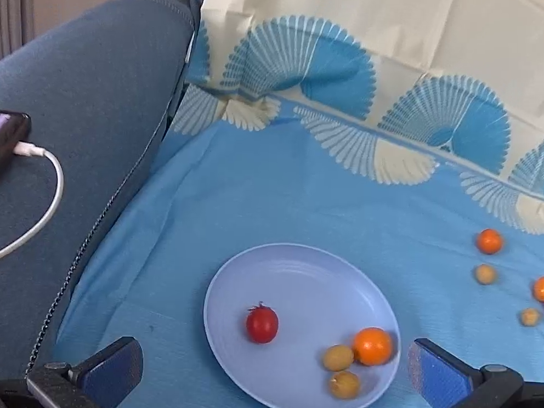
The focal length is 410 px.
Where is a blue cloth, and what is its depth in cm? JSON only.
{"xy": [289, 183], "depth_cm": 54.5}
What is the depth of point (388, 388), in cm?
37.2
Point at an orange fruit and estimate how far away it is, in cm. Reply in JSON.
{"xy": [372, 346], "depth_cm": 36.4}
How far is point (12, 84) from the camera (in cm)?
29.4
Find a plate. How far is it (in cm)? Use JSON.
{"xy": [289, 272], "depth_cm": 43.2}
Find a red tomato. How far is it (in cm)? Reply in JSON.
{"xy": [262, 324], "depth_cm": 35.8}
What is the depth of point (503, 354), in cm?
43.3
